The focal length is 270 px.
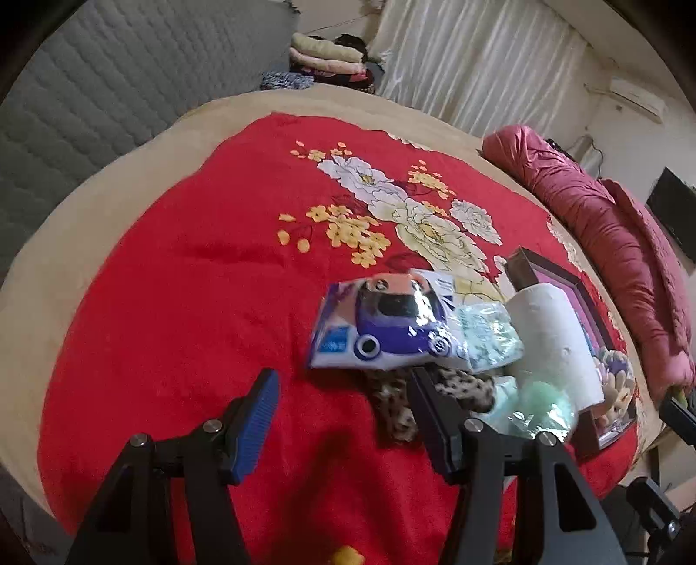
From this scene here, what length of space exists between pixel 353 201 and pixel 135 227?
0.858 feet

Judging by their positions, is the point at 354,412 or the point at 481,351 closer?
the point at 354,412

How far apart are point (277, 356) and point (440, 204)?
37.6 centimetres

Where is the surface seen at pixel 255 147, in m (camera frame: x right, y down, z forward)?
(-0.144, -0.251, 0.357)

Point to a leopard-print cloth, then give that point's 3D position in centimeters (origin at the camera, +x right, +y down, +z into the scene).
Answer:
(392, 404), at (2.7, 5.9, 14.7)

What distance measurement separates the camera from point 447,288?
17.8cm

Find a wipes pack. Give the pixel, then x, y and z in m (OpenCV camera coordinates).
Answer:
[379,324], at (0.020, 0.012, 0.156)

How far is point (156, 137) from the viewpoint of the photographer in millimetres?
364

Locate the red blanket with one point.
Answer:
(174,304)

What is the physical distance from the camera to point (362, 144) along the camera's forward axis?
476mm

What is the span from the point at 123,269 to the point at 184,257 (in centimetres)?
5.6

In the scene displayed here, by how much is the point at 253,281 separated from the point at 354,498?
171 mm

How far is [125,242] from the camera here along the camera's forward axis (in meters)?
0.17

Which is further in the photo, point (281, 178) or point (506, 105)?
point (506, 105)

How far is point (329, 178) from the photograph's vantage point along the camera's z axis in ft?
1.15

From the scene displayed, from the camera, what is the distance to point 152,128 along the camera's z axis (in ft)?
1.22

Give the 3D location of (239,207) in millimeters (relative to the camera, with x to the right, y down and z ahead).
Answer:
(-110, -101, 249)

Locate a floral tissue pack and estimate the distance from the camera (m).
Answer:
(487, 335), 0.189 m

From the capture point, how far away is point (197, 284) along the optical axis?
18.2 cm

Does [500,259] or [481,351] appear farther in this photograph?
[500,259]

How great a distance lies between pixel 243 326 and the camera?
6.85 inches
